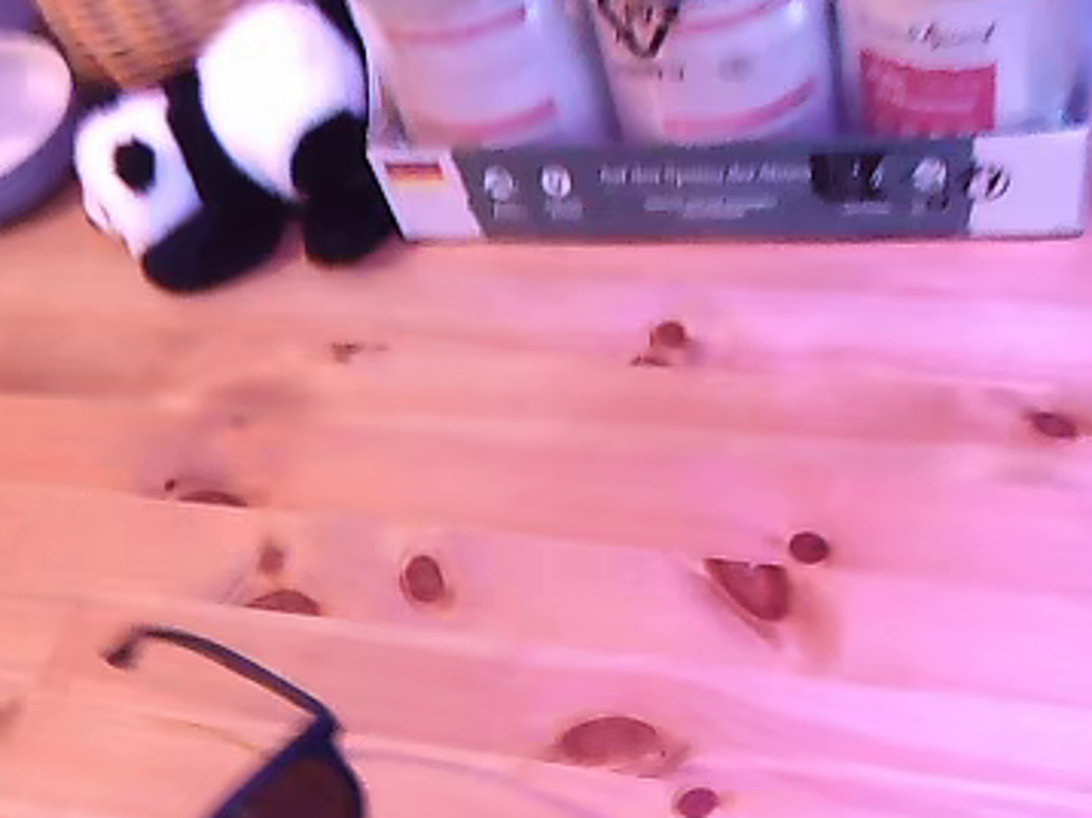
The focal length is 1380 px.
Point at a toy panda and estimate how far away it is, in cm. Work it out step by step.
Position in the image: (196, 166)
Edge pixels: (77, 173), (365, 117)
Size in the image = √((365 - 77)² + (173 - 117)²) = 293 px
Actual size ≈ 13.8 cm
Depth = focal length · actual size / size in the image = 1380 · 13.8 / 293 = 65.0 cm
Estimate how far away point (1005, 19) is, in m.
0.506
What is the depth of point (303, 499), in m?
0.573
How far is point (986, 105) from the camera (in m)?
0.535
